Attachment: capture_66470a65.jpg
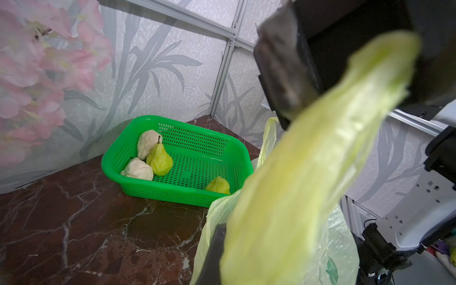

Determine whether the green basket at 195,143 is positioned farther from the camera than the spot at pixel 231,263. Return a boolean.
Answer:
true
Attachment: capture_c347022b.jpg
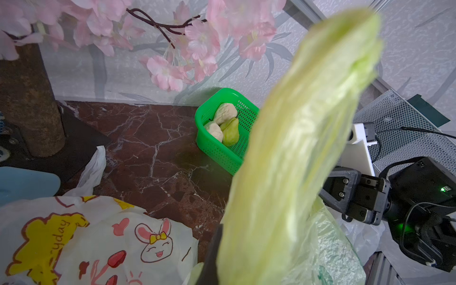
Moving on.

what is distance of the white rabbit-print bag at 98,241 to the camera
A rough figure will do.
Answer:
8 inches
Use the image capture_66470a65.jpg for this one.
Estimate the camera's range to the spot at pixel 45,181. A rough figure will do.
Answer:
14 inches
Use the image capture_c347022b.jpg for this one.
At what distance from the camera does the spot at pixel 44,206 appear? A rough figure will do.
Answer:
6 inches
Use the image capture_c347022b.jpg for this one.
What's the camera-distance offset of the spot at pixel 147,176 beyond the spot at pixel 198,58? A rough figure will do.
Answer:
6 inches
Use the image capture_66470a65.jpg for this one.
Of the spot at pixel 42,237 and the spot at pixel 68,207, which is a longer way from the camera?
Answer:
the spot at pixel 68,207
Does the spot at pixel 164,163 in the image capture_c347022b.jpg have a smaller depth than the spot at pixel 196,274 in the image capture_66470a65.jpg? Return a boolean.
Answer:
false
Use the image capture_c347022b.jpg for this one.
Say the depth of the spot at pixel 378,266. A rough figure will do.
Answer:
23 inches
